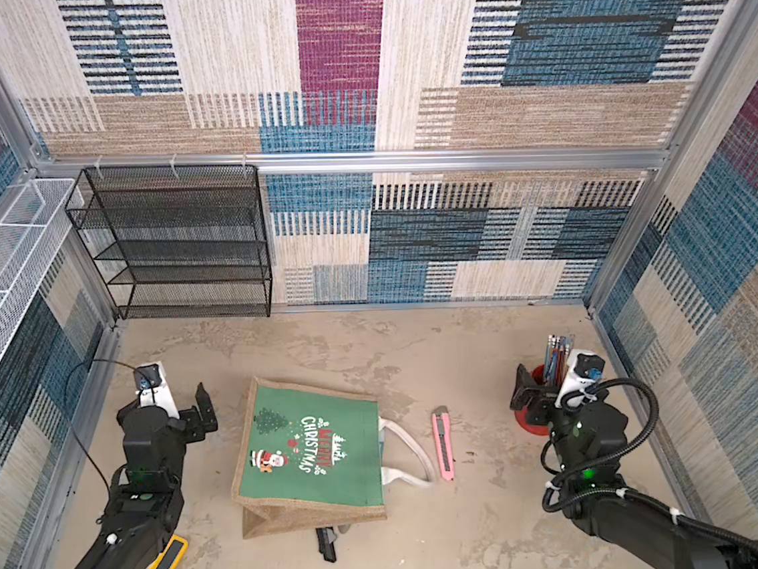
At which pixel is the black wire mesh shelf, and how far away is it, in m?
(148, 239), 1.130 m
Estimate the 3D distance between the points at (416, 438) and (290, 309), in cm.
47.2
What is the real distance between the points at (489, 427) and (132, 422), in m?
0.689
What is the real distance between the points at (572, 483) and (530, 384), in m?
0.167
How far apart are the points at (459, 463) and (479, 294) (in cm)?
48.0
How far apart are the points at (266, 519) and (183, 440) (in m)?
0.192
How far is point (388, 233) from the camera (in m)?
1.119
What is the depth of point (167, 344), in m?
1.172
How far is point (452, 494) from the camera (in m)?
0.938
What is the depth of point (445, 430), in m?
1.003
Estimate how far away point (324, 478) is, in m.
0.850
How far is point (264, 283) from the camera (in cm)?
102.6
